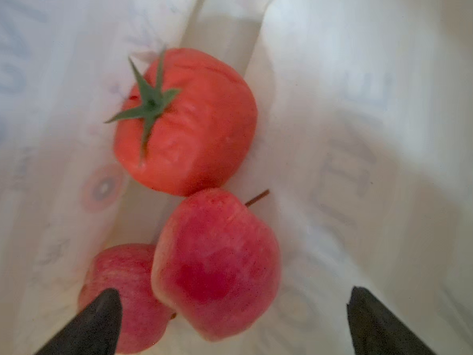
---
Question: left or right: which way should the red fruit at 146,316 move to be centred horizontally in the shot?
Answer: right

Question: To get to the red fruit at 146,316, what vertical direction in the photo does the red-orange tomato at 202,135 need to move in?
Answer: down

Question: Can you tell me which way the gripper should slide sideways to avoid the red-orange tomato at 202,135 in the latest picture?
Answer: right

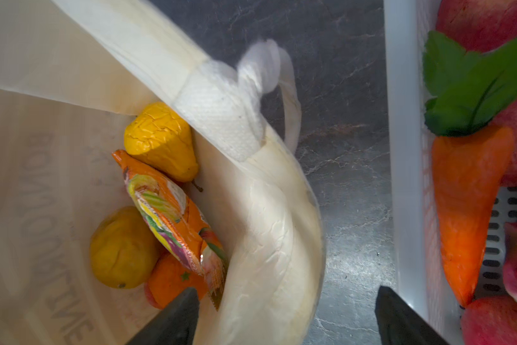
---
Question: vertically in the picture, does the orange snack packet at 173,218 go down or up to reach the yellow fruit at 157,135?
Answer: up

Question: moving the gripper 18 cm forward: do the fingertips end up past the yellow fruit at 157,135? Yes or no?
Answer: Yes

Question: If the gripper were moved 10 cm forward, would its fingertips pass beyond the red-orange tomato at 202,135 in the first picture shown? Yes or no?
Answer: Yes

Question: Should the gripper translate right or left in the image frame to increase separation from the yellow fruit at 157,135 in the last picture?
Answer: right

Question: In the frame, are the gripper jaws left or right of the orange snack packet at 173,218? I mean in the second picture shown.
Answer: right

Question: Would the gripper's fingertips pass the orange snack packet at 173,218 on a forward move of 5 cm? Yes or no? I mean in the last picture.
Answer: No

